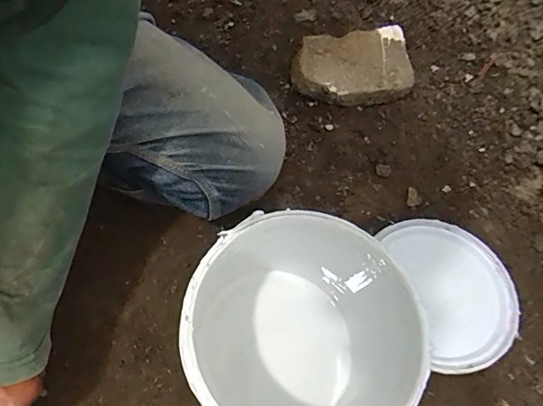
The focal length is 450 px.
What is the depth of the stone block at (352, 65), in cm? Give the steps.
Opposite edges: (290, 79), (411, 63)
Actual span ≈ 17.2 cm
Span in pixels = √((411 - 290)² + (79 - 63)²) = 122 px
Depth = focal length × actual span / span in pixels = 450 × 17.2 / 122 = 63.4 cm
